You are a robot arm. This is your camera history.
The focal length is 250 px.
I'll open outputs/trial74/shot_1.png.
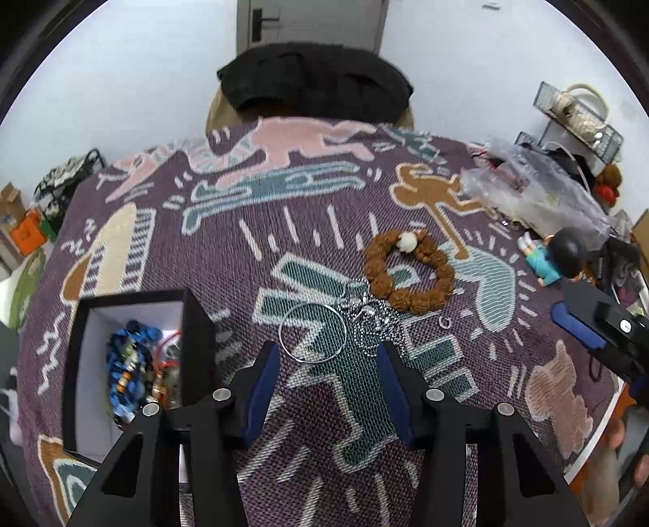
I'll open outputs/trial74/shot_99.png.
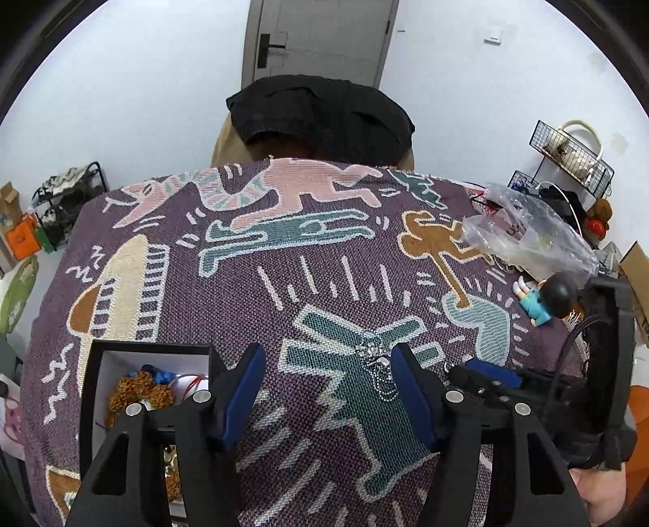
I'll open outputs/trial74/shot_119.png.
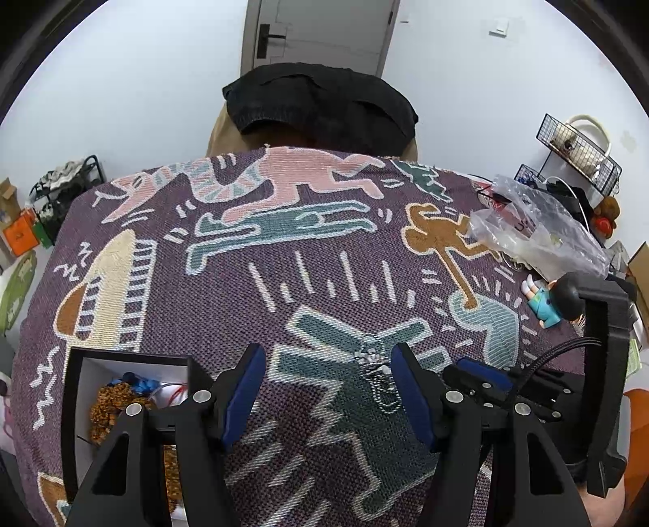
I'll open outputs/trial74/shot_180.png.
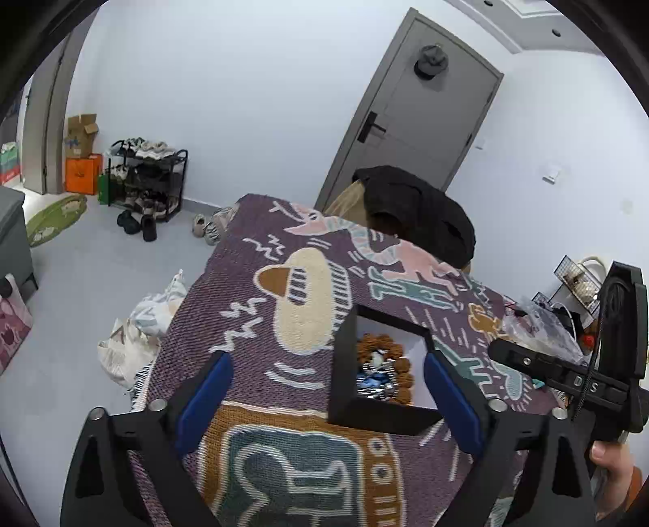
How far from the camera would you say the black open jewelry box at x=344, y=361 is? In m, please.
about 0.226 meters

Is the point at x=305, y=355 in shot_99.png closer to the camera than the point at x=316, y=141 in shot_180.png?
yep

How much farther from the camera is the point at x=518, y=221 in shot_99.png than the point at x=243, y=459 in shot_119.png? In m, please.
0.199 meters

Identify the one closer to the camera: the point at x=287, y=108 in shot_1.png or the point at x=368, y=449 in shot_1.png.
the point at x=368, y=449 in shot_1.png

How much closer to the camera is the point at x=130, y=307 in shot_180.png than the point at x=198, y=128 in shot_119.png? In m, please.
0.244 meters

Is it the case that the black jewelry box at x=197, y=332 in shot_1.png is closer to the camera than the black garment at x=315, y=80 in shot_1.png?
yep

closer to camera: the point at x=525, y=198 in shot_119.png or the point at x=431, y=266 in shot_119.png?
the point at x=431, y=266 in shot_119.png

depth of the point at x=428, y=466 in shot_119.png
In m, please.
about 0.142 meters

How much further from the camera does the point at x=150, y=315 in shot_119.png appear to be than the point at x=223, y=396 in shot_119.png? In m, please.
about 0.107 meters

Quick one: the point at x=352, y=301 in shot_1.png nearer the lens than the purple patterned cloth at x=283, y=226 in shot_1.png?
yep

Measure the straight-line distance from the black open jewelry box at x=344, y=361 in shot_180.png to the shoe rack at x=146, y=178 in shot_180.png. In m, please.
about 1.824 meters

